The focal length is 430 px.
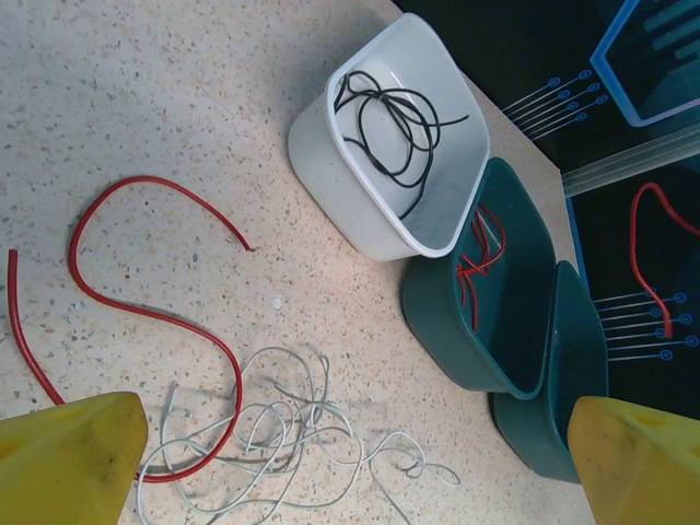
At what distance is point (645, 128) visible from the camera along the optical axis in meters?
0.750

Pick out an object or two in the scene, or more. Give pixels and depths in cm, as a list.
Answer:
- white tray [328,164]: 29.9 cm

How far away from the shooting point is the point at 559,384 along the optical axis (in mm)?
556

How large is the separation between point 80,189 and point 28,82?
0.060 m

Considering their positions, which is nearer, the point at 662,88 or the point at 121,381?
the point at 121,381

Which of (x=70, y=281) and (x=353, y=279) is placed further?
(x=353, y=279)

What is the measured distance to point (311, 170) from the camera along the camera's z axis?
31.4cm

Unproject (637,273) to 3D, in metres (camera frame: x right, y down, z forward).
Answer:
(0.522, 0.022, 0.766)

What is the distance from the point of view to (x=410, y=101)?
1.542ft

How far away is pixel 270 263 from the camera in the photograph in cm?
29.7

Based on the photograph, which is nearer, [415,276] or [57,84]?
[57,84]

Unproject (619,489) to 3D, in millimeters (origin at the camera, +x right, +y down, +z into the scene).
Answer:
(49, 42, 77)

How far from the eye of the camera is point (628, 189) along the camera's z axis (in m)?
0.815

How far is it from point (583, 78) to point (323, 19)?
0.455 metres

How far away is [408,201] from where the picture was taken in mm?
431

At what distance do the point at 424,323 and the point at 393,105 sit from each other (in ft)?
0.776

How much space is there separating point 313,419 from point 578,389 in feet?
1.337

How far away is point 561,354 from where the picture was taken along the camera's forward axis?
58.3 centimetres
